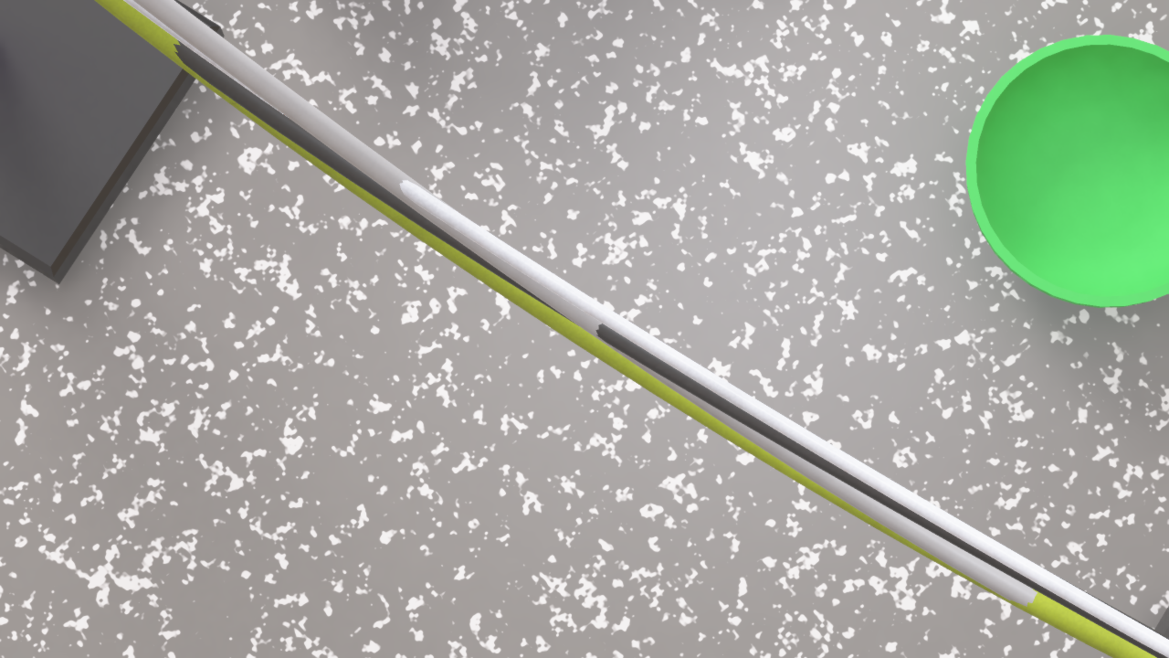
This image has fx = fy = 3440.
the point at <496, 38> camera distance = 105.3 centimeters
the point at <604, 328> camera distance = 84.5 centimeters
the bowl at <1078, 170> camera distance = 104.0 centimeters
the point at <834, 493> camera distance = 85.5 centimeters
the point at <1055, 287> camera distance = 100.9 centimeters
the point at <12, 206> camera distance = 102.9 centimeters
